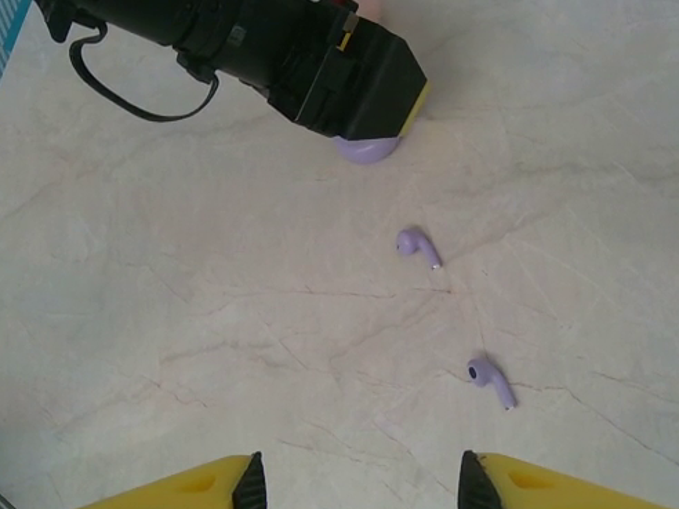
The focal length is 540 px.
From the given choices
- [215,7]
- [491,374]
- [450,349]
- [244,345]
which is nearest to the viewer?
[215,7]

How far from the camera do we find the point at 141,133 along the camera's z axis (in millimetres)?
504

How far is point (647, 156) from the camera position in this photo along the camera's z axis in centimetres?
28.2

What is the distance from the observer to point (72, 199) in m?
0.530

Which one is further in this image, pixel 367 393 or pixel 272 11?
pixel 367 393

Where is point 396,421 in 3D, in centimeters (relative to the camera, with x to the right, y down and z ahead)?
(3.3, 9.7, 31.2)

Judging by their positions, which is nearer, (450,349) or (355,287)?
(450,349)

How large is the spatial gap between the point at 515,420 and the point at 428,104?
204 mm

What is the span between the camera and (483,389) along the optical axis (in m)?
0.293

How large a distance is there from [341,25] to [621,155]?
163 millimetres

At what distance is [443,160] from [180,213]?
0.225 meters

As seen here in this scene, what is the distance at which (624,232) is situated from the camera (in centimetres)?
27.8

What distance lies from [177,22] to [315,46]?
6.7cm

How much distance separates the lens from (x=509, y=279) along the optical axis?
0.302 metres

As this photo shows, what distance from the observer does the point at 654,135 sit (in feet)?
0.930

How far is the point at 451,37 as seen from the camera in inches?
14.27

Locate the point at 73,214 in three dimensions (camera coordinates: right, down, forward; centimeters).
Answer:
(-25.3, -3.8, 52.3)

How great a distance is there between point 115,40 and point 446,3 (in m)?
0.361

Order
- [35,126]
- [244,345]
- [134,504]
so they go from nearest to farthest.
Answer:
[134,504], [244,345], [35,126]

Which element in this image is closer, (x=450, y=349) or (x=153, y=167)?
(x=450, y=349)

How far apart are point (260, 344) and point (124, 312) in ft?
0.480

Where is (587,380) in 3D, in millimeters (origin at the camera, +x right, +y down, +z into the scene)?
(126, 64, 268)

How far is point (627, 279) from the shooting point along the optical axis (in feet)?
0.891
